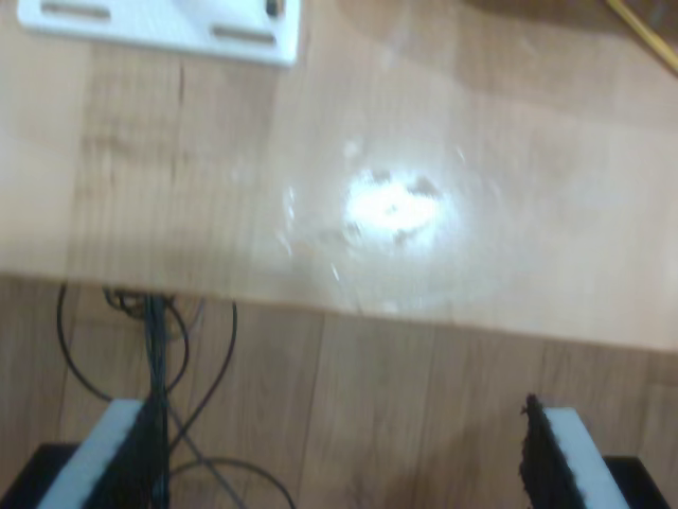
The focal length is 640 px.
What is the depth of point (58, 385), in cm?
104.8
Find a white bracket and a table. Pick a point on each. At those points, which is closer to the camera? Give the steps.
White bracket: at (168, 27), depth ≈ 29.3 cm
Table: at (424, 126), depth ≈ 32.4 cm
Comparison: 29.3 < 32.4
Answer: white bracket
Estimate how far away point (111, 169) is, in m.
0.296
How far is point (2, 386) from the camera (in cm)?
103.6
